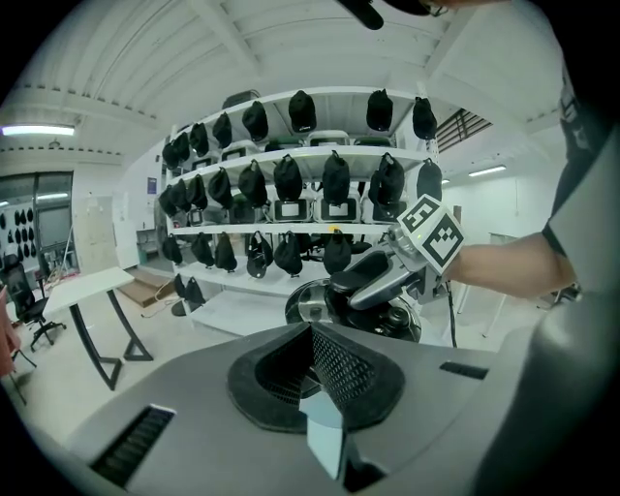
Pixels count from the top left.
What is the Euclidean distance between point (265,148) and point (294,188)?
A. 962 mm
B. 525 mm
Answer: B.
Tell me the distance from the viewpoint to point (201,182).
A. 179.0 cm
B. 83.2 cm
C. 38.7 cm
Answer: B.
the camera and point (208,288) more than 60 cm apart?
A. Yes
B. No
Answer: A.
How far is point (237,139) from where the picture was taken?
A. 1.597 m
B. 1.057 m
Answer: B.
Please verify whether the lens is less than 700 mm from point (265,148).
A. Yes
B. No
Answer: B.
